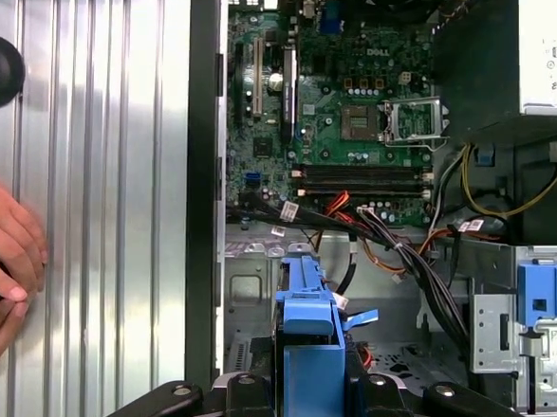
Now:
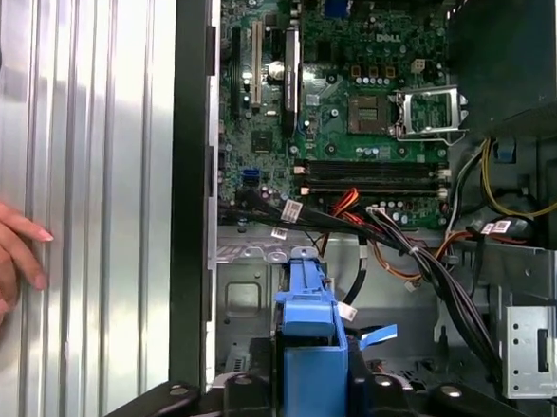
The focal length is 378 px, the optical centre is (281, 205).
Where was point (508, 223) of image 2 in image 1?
[481, 221]
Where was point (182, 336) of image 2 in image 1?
[196, 319]
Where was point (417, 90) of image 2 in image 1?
[404, 100]
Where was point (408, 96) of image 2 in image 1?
[396, 105]
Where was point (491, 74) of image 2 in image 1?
[468, 88]
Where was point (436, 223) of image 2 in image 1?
[420, 221]
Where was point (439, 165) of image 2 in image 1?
[424, 169]
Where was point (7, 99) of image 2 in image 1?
[30, 109]
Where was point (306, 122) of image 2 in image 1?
[303, 130]
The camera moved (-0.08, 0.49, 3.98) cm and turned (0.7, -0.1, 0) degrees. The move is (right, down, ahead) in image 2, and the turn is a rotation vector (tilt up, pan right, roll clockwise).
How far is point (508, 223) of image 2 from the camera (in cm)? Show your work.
Match in image 1: (481, 221)
Lens distortion: small
Without the rotation = (481, 221) rotated by (-0.7, 0.1, 0) degrees = (482, 226)
Disparity in x = 482 - 508 = -26 px
Pixels from centre = 482 - 281 = 201 px
Depth = (focal length · move right - pixels from centre · move ahead) / disparity = (378 · (-0.08) - 201 · 3.98) / (-26) = (-30.24 - 799.98) / (-26) = -830.22 / (-26) = 31.9 cm
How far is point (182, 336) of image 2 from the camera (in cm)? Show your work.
Match in image 1: (196, 319)
Lens distortion: small
Without the rotation = (196, 319) rotated by (-0.7, 0.1, 0) degrees = (196, 324)
Disparity in x = 196 - 182 = 14 px
Pixels from centre = 196 - 281 = -85 px
Depth = (focal length · move right - pixels from centre · move ahead) / disparity = (378 · (-0.08) - (-85) · 3.98) / 14 = (-30.24 - (-338.3)) / 14 = 308.06 / 14 = 22.0 cm
